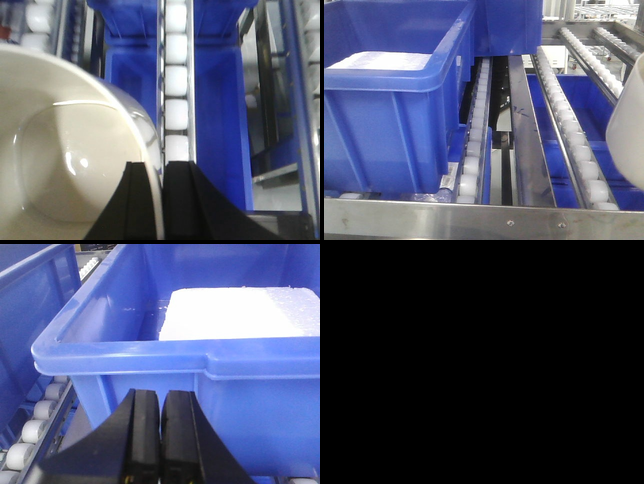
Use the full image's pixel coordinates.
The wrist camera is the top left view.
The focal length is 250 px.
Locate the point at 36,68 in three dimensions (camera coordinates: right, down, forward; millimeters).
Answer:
(-64, -22, 130)

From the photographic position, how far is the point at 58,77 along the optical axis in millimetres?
139

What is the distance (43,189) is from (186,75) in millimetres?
162

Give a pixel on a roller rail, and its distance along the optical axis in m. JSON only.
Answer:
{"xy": [176, 80], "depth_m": 0.251}

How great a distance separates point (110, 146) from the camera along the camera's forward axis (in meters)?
0.174

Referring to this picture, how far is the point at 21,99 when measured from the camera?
0.160 metres

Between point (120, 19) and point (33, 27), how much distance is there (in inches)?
12.70

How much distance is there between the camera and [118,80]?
70.3 centimetres

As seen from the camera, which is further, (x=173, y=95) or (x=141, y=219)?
(x=173, y=95)

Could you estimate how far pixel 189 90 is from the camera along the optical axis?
0.252 meters

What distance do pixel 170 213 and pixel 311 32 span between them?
0.266m

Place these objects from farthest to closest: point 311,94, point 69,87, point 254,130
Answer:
point 254,130
point 311,94
point 69,87

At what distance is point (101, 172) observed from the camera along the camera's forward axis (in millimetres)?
176

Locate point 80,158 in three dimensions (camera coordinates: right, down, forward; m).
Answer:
(-0.058, 0.033, 0.179)

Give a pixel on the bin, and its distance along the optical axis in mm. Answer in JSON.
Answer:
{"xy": [132, 75], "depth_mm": 756}

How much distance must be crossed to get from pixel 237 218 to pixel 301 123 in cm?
22.2

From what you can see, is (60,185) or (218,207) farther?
(60,185)

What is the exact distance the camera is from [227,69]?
2.261 ft

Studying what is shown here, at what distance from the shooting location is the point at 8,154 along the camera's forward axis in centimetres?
17.1
